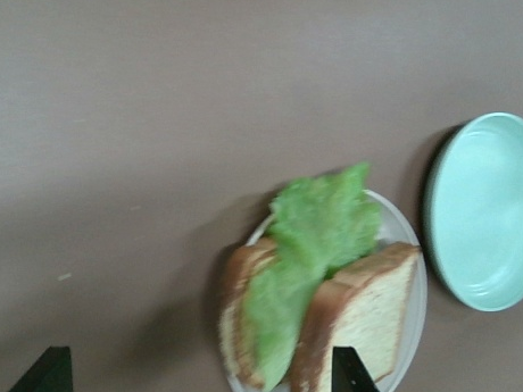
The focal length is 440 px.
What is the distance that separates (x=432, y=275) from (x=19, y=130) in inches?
15.39

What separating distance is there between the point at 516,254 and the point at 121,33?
473 mm

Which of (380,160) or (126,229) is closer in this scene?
(126,229)

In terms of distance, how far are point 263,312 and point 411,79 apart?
0.27m

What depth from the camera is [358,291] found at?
30.3cm

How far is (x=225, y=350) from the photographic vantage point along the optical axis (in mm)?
299

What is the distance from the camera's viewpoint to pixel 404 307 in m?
0.35

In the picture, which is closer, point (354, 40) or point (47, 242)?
point (47, 242)

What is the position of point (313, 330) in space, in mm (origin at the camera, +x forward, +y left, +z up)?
(298, -34, -90)

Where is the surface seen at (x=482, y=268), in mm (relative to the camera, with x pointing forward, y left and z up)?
(483, -234, -77)

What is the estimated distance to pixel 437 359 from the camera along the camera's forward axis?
461 millimetres

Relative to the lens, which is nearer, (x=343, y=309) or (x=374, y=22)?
(x=343, y=309)

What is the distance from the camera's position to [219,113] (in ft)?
1.07

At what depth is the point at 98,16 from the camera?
0.912 feet

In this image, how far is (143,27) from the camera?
0.29 m

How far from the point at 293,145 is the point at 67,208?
7.06 inches

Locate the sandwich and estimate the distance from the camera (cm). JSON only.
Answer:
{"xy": [360, 312], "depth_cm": 31.0}

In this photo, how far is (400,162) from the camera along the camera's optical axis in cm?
42.3
